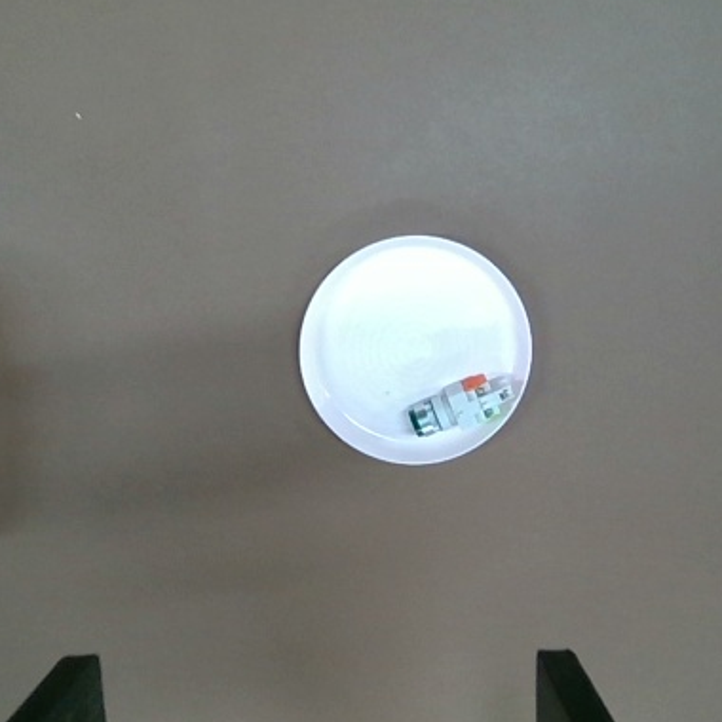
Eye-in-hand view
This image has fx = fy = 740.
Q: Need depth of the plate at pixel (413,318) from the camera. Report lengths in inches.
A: Approximately 23.4 inches.
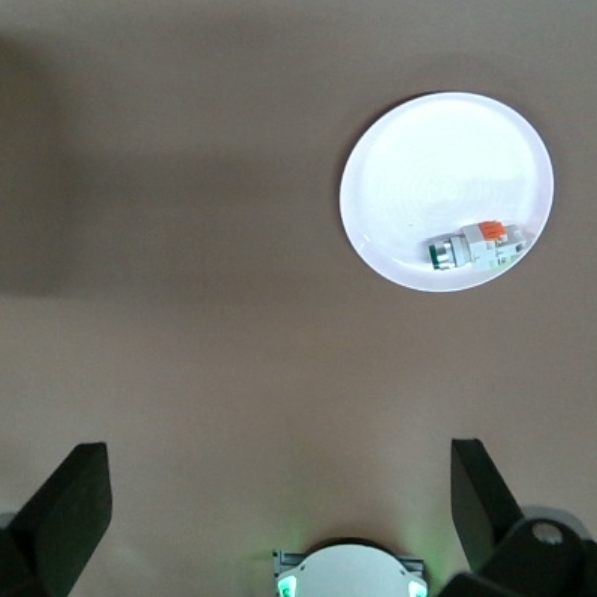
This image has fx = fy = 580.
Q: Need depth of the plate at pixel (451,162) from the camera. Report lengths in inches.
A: Approximately 20.0 inches.
